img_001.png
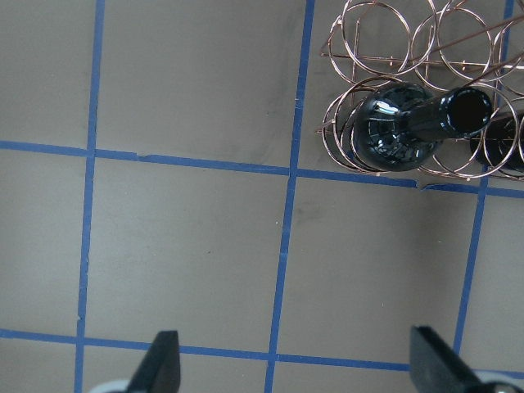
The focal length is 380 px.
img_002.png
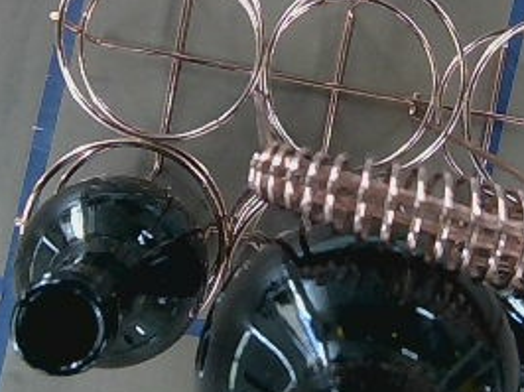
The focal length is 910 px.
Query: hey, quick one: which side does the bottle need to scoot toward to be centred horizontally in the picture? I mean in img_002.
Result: right
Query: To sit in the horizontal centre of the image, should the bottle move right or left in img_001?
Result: left
